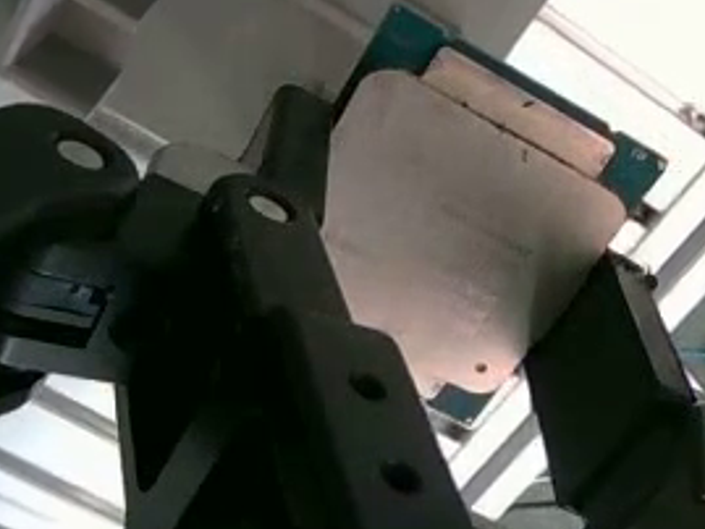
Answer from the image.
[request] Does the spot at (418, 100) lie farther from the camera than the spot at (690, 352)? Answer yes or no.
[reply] no
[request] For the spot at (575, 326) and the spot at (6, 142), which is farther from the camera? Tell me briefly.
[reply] The spot at (575, 326) is the more distant one.
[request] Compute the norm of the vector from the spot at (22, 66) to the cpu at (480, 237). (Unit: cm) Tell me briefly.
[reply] Estimated: 22 cm.
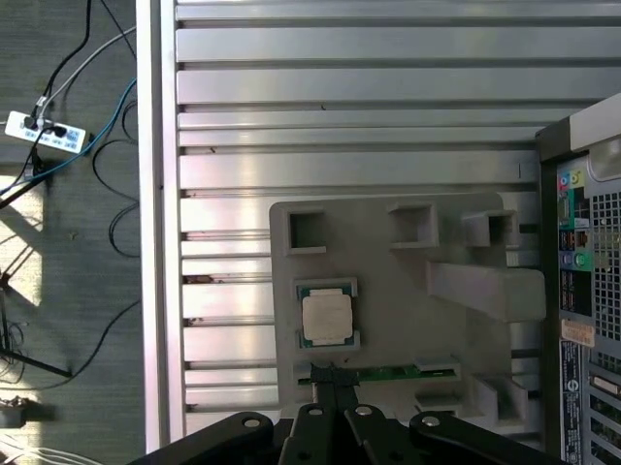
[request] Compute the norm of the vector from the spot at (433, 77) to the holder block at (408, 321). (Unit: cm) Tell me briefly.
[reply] Estimated: 23 cm.
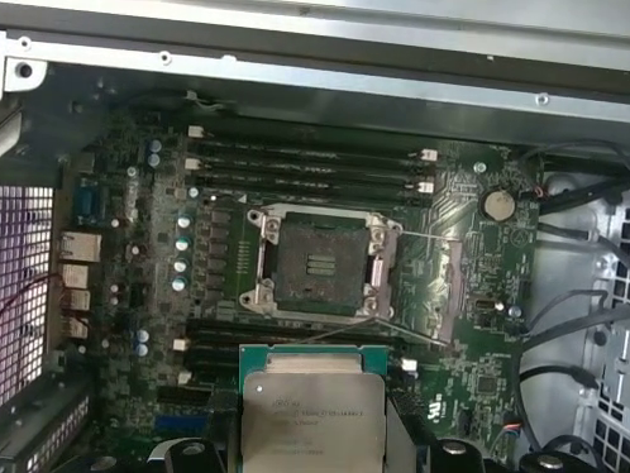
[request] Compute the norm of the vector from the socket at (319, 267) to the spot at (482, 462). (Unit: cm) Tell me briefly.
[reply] Estimated: 23 cm.
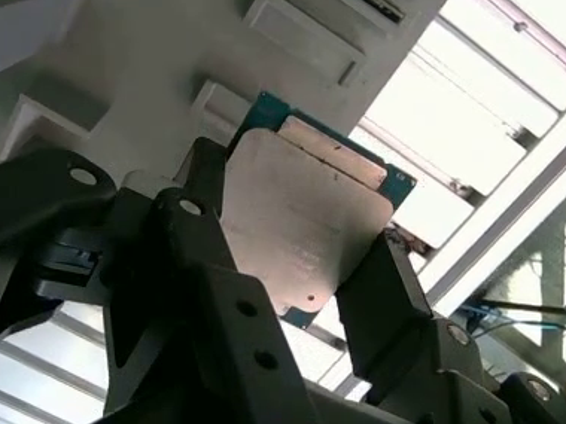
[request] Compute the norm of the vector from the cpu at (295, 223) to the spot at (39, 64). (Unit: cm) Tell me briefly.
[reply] Estimated: 19 cm.
